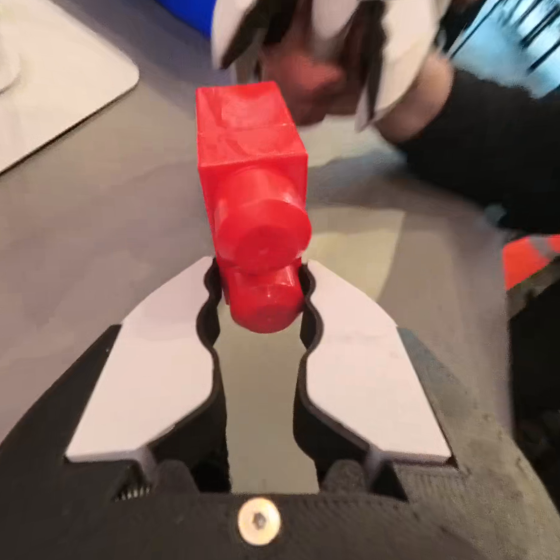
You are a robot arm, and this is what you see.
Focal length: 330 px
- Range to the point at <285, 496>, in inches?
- It's roughly 2.0 in from the lens.
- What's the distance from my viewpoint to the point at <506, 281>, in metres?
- Close to 1.378 m.
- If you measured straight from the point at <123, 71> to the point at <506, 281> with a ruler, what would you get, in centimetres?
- Around 151.4 cm.
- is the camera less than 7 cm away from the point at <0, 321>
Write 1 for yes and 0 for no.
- 0
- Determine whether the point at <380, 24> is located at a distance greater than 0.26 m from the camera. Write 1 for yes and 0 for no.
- 0
